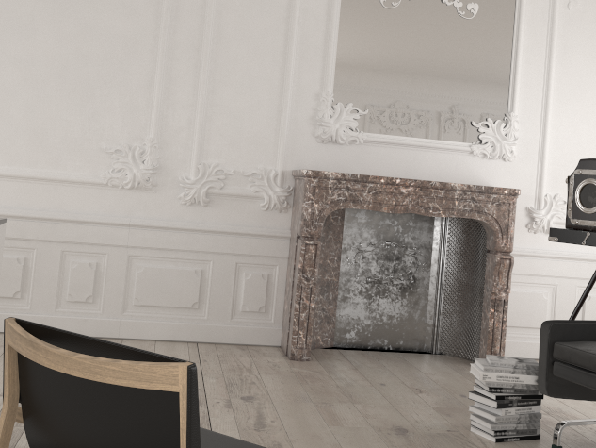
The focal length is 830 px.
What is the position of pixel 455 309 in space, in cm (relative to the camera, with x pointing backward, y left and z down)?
(-610, -115, 62)

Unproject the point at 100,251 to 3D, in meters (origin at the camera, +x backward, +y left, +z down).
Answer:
(-5.72, 1.33, 0.18)

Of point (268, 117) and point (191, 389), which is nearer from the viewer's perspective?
point (191, 389)

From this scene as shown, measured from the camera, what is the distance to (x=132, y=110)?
225 inches

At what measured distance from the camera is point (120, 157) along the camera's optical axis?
5.71 meters

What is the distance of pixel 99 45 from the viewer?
566 centimetres

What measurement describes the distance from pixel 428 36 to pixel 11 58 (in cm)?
292

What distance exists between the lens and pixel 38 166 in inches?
222

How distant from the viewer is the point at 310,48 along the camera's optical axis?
5.87m

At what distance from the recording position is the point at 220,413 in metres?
4.12

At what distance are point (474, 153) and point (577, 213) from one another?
1610 mm

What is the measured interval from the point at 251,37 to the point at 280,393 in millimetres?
2538

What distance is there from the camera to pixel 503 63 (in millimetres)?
6098

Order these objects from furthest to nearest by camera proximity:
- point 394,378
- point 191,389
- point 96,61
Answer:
point 96,61
point 394,378
point 191,389

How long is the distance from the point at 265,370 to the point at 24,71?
254 cm

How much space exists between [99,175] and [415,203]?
2147 mm

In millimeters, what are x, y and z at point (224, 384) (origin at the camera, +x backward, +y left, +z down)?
(-4718, 402, 877)

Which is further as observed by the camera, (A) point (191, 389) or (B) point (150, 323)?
(B) point (150, 323)

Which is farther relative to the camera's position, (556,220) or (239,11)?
(556,220)

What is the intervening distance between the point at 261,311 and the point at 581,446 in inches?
99.0

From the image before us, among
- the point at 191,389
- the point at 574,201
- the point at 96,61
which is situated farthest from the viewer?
the point at 96,61

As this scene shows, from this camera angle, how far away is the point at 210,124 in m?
5.80

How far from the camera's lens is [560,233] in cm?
462
